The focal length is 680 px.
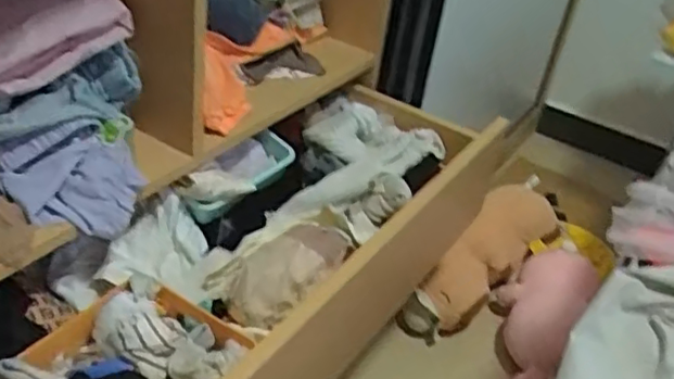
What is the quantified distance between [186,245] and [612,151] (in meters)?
1.62

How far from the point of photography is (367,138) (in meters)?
1.09

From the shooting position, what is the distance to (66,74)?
0.73 meters

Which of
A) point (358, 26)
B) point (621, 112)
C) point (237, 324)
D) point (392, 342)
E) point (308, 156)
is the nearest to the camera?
point (237, 324)

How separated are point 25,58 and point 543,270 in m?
1.06

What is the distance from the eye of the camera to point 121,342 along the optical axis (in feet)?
2.18

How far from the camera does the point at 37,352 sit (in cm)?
65.8

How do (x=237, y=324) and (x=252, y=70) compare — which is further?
(x=252, y=70)

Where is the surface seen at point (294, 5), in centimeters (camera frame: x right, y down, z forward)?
(-6.6, -28.6, 106.2)

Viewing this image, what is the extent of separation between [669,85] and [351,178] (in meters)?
1.39

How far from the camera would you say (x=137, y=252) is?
2.740 feet

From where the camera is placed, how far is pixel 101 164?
72.9 cm

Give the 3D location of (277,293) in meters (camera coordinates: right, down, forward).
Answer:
(-0.064, 0.111, 0.727)

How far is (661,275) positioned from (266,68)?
0.62 m

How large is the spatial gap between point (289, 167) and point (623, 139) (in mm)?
1456

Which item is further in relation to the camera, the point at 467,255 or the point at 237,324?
the point at 467,255

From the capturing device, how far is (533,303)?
1359 millimetres

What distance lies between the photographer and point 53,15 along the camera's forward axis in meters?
0.69

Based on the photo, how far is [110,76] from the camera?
2.494 ft

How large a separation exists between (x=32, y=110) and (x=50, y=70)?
4.6 cm

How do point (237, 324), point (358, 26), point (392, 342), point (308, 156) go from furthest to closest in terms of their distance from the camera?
point (392, 342) > point (358, 26) > point (308, 156) > point (237, 324)

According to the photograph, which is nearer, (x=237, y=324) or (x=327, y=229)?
(x=237, y=324)

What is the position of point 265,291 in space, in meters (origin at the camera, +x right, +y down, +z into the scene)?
(-0.077, 0.109, 0.729)
